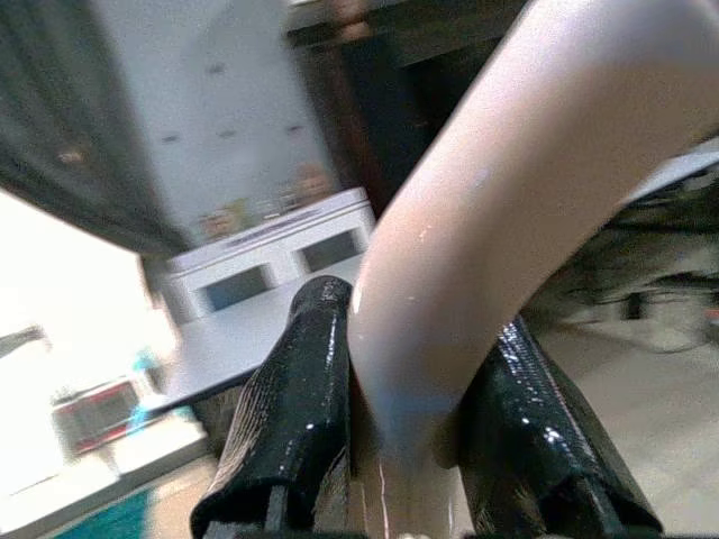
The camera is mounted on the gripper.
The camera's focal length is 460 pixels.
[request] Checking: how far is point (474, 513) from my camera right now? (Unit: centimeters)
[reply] 6.6 cm
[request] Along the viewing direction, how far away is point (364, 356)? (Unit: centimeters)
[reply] 6.5 cm
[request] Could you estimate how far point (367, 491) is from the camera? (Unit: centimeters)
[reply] 7.6 cm
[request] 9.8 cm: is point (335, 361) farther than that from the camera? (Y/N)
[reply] N
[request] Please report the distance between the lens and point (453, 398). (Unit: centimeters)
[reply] 6.5 cm
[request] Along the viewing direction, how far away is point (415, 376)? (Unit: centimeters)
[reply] 6.3 cm
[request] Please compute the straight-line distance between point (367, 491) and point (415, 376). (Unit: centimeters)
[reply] 2.7 cm
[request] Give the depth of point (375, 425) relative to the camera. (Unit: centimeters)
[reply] 6.8 cm
